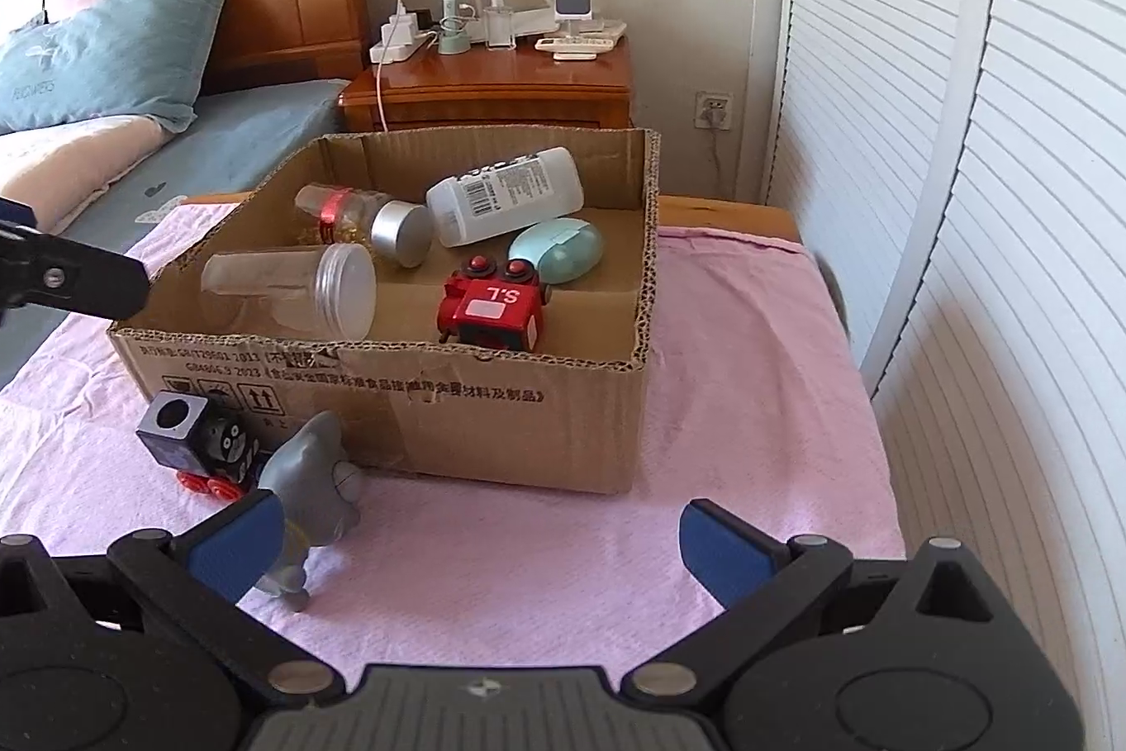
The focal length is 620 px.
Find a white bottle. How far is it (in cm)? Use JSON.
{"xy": [525, 191], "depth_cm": 35.4}
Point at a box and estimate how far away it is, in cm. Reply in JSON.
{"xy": [557, 415], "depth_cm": 22.5}
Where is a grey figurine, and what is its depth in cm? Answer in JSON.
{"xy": [309, 474], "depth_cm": 22.5}
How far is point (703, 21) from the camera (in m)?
1.08
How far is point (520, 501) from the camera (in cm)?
26.1
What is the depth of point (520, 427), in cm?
23.5
